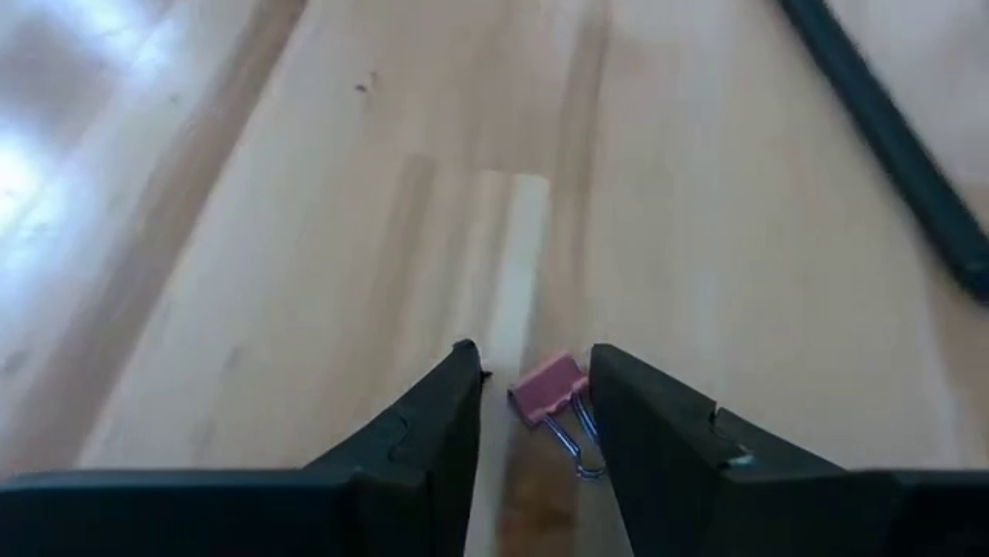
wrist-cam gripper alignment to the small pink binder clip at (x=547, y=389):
0.1 centimetres right, then 0.2 centimetres down
